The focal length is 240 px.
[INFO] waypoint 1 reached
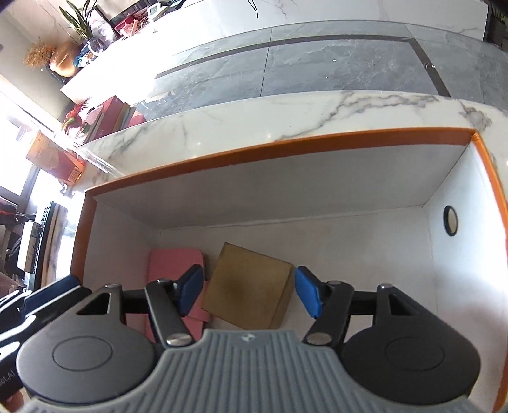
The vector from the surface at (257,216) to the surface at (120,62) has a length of one hundred ninety-one centimetres.
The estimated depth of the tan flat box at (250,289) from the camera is seventeen centimetres.
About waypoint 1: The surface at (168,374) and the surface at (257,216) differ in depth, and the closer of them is the surface at (168,374).
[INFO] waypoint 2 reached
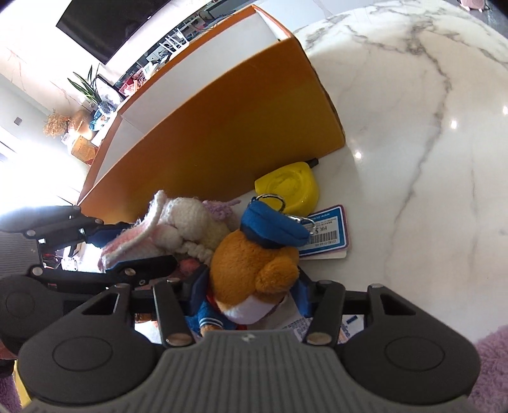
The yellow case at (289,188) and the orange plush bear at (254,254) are nine centimetres apart.
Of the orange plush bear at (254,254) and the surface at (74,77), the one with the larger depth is the surface at (74,77).
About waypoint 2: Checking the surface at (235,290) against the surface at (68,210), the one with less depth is the surface at (235,290).
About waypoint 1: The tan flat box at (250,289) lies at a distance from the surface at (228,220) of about eight centimetres.
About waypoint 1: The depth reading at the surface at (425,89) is sixty-five centimetres.
